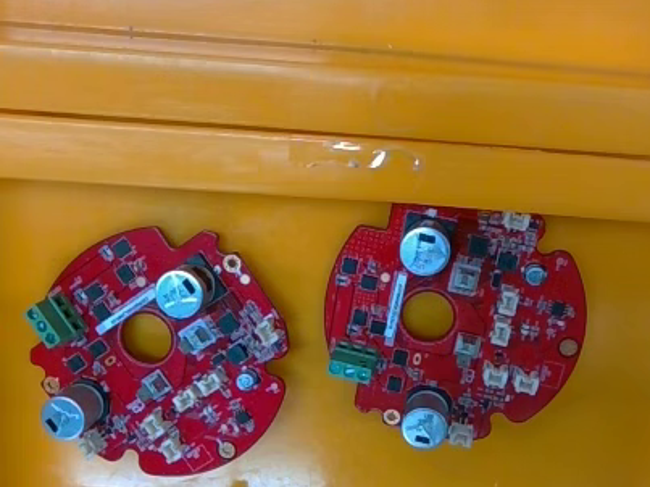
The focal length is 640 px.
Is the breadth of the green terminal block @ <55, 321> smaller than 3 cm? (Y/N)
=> Y
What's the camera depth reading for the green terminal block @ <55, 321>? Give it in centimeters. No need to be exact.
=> 22
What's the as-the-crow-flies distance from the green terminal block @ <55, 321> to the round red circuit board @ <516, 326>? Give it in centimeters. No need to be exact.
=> 16
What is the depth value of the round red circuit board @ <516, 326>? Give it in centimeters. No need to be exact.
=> 22
